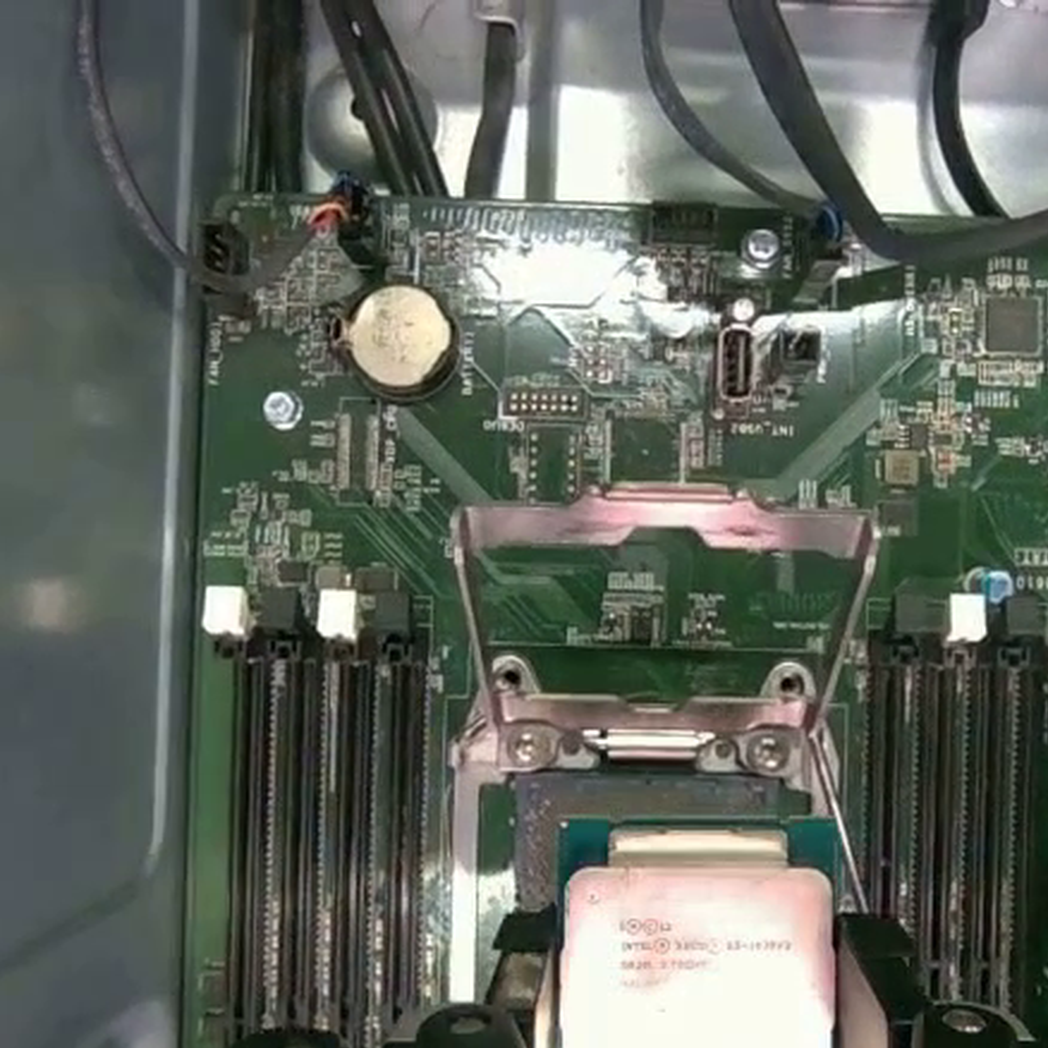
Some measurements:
<question>Can you tell how far the coin battery is from the camera?</question>
<answer>18.3 centimeters</answer>
<question>How far apart, point to point, are the coin battery at pixel (x=388, y=336) and the green motherboard at pixel (x=601, y=407)?</question>
<answer>4.4 centimeters</answer>
<question>Grasp planning: width of the coin battery?</question>
<answer>2.1 centimeters</answer>
<question>How far is the green motherboard from where the picture was taken?</question>
<answer>19.1 centimeters</answer>
